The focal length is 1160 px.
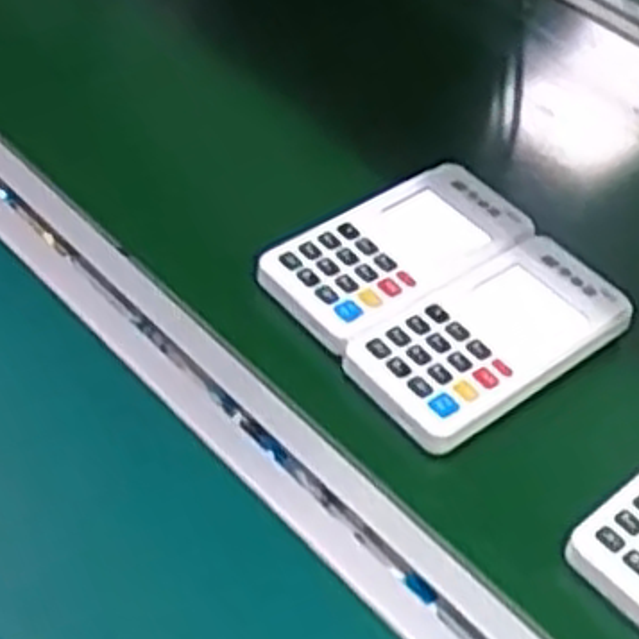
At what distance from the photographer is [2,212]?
600 millimetres

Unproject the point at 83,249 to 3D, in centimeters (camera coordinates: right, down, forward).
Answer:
(-11.9, -3.6, 59.3)

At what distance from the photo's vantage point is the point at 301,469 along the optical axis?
1.681 ft

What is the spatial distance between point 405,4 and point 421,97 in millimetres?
76

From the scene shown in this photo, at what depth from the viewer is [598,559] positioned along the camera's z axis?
47.1 cm

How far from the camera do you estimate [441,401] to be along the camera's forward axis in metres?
0.518

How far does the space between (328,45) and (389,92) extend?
0.261 feet

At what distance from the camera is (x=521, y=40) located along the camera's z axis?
34.11 inches

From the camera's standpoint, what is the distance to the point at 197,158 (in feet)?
3.346

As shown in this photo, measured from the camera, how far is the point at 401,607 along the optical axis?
478mm

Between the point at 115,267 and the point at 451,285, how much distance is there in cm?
16.7

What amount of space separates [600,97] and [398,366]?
0.416 meters

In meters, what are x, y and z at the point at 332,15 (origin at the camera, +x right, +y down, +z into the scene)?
(0.011, -0.265, 0.999)

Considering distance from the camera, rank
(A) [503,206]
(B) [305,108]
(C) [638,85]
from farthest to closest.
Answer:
(B) [305,108] > (C) [638,85] > (A) [503,206]

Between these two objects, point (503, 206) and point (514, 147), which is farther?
point (514, 147)

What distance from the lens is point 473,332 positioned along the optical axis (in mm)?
547

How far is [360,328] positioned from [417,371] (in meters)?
0.036

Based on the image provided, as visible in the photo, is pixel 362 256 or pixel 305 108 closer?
pixel 362 256

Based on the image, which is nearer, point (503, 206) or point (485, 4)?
point (503, 206)

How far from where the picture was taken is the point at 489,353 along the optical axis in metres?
0.536

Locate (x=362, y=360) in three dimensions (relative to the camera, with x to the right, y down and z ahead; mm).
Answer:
(20, 19, 537)

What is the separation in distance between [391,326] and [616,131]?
39.6 centimetres

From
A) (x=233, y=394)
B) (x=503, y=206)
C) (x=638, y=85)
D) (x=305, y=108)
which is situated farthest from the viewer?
(x=305, y=108)
